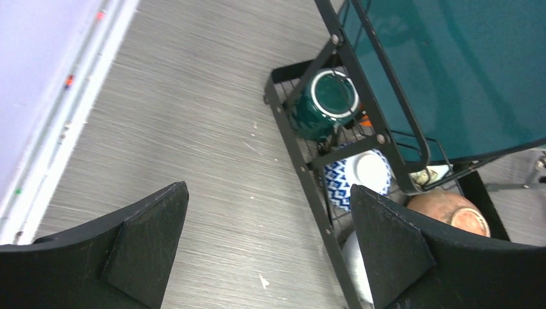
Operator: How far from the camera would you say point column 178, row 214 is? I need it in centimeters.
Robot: About 13.5 cm.
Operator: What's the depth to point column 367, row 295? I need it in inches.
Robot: About 15.0 in.
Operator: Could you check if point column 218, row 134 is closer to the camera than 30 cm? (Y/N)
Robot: N.
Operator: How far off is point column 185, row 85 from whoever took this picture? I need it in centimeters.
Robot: About 45.1 cm.
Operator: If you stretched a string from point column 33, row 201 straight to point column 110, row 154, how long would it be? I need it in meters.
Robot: About 0.113 m.
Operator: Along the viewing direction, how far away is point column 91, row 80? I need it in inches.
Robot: About 16.9 in.
